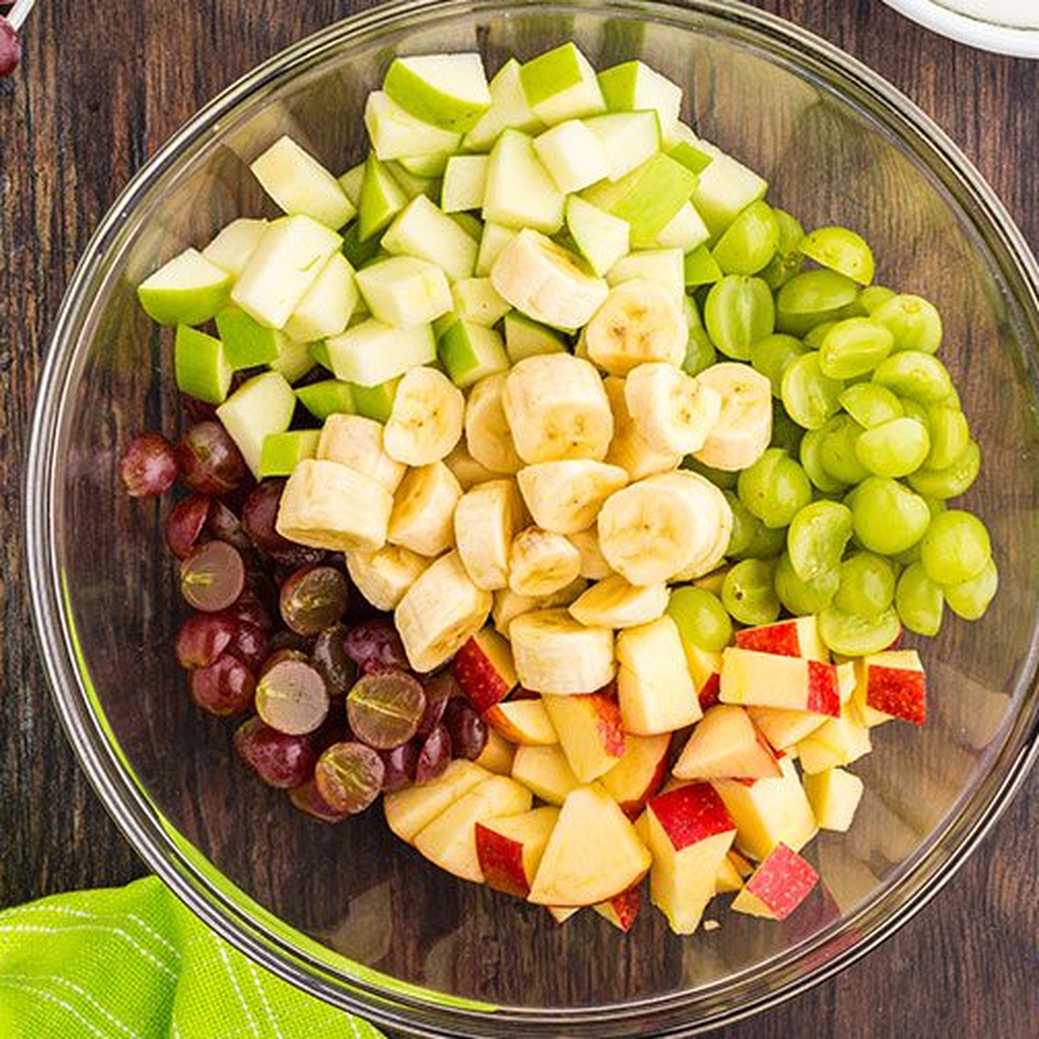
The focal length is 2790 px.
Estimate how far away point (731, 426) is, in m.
0.738
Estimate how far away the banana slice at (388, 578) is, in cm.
74.1
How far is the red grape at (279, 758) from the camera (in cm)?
74.5
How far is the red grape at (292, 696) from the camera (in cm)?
73.7
